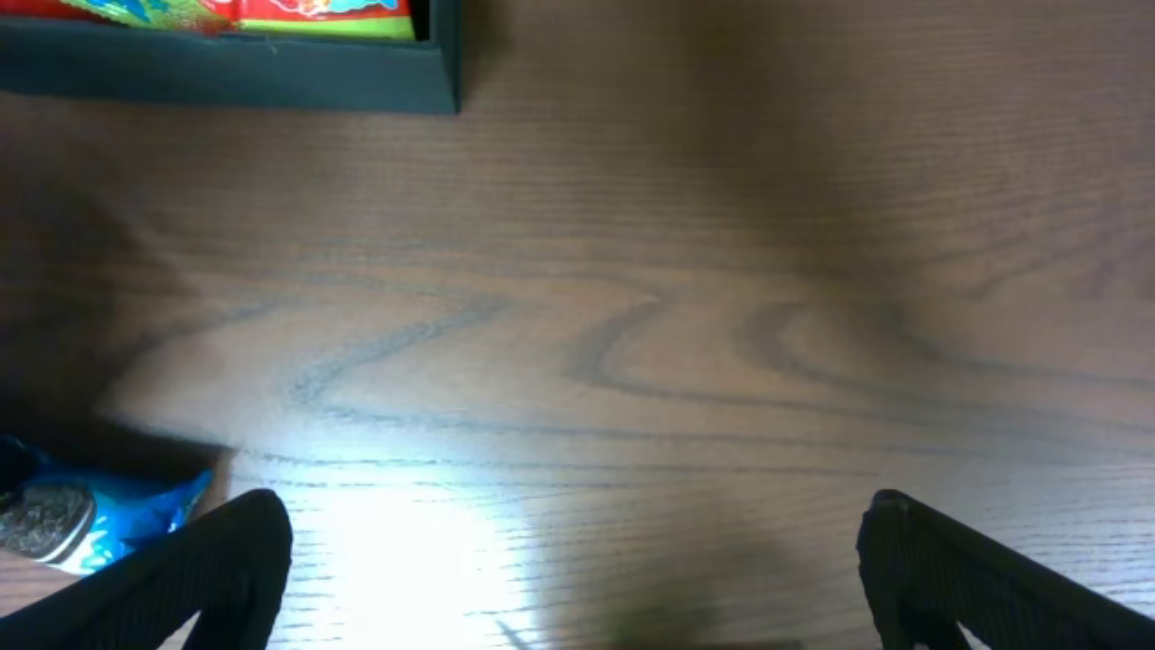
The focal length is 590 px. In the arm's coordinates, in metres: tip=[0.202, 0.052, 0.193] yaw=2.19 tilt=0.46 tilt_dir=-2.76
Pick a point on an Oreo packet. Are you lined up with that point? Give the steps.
Oreo packet: at (82, 515)
Going straight down, the gripper lands at: (526, 395)
Error right in the picture ≈ -0.183 m
Error up in the picture ≈ -0.044 m
Picture right, in the arm's axes = (cos(yaw), sin(yaw)) = (cos(2.19), sin(2.19)) = (-0.580, 0.814)
Picture up, in the arm's axes = (-sin(yaw), cos(yaw)) = (-0.814, -0.580)
Move = error right × picture right + error up × picture up = -0.183 × (-0.580, 0.814) + (-0.044) × (-0.814, -0.580) = (0.142, -0.123) m
Target = tip + move = (0.202, 0.052) + (0.142, -0.123) = (0.344, -0.071) m
Distance to move = √(0.142² + (-0.123)²) = 0.188 m
Lined up (within 0.02 m)? 0.188 ≥ 0.02, so no
